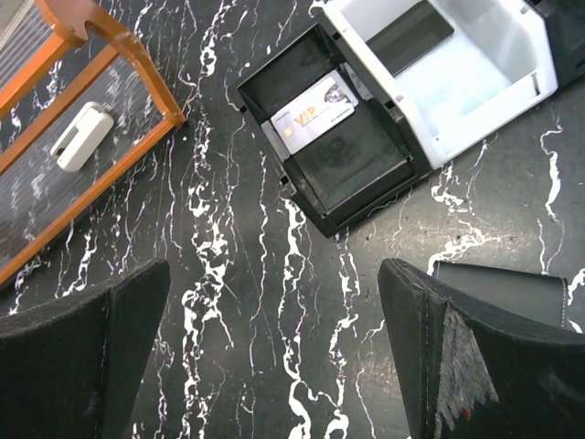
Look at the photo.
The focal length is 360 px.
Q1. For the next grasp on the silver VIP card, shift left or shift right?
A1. The answer is right.

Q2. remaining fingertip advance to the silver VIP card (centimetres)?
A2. About 27.9 cm.

